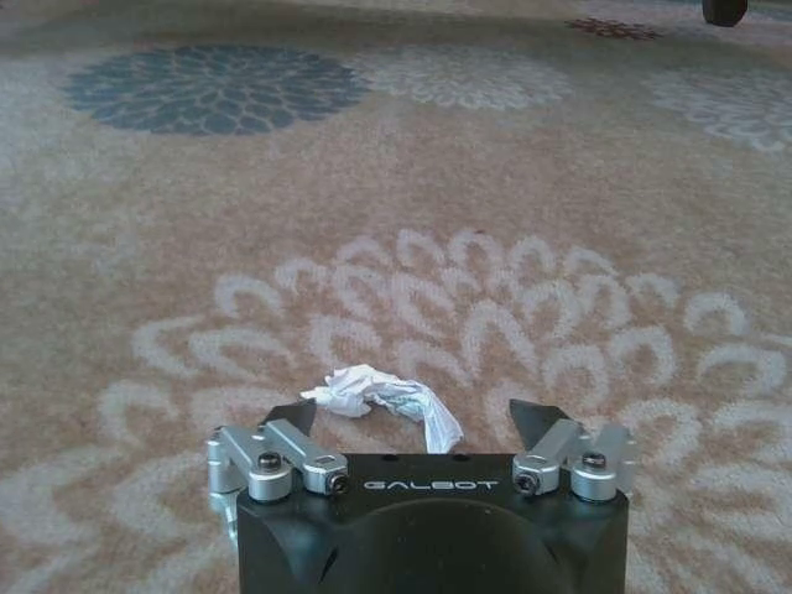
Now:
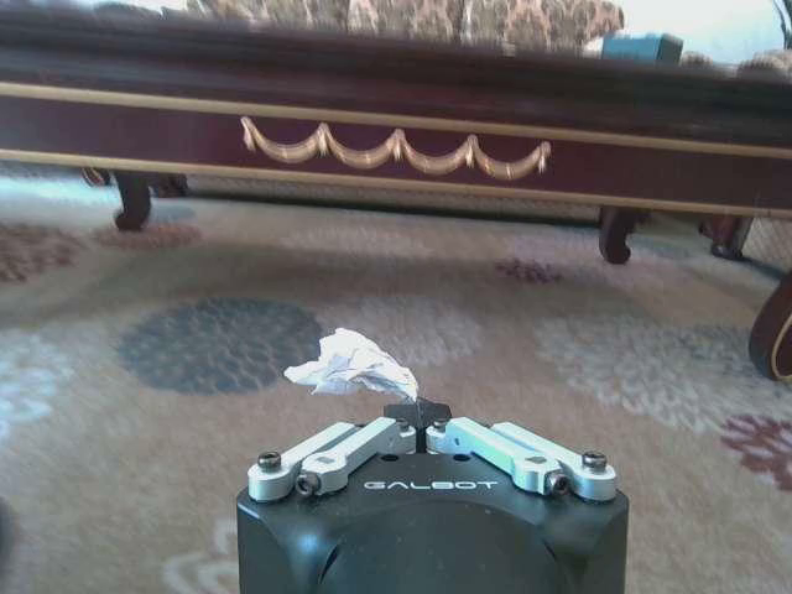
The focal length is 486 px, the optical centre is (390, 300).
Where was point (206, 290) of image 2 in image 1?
[187, 37]
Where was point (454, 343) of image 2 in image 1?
[536, 90]
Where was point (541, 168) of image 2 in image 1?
out of view
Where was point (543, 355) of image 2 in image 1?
[661, 104]
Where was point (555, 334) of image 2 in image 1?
[669, 85]
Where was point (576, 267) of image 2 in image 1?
[672, 27]
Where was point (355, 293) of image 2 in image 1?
[390, 43]
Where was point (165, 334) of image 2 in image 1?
[132, 76]
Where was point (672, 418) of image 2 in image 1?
out of view
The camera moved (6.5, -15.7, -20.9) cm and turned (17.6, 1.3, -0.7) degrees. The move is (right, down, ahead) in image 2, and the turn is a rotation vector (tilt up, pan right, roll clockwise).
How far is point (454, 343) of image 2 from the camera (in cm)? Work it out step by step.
Match in image 1: (536, 90)
Lens distortion: small
Corrected for the turn = (536, 90) rotated by (-17.6, -1.3, 0.7) degrees = (515, 253)
Shift in y = 253 - 343 = -90 px
Pixels from centre = 253 - 300 = -47 px
Depth = (focal length * move down - pixels from centre * move ahead) / shift = (486 * (-15.7) - (-47) * (-20.9)) / (-90) = (-7630.2 - 982.3) / (-90) = -8612.5 / (-90) = 95.7 cm
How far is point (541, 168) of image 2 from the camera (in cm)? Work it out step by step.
Match in image 1: out of view, so can't triangulate
Estimated depth: about 73.2 cm
